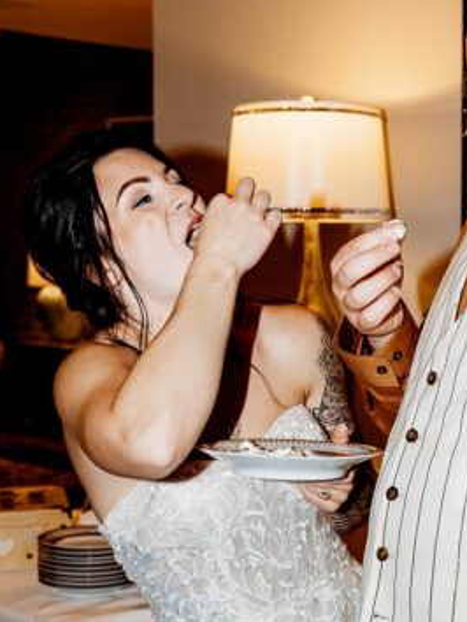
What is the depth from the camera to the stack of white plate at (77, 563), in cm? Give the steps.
Edges: (37, 577), (127, 577)
Real size across the view ≈ 18.5 cm
Size in the image = 127 − 37 = 90 px
Focal length ≈ 1220 px
Distance = focal length × real size ÷ size in the image = 1220 × 18.5 ÷ 90 = 250.8 cm
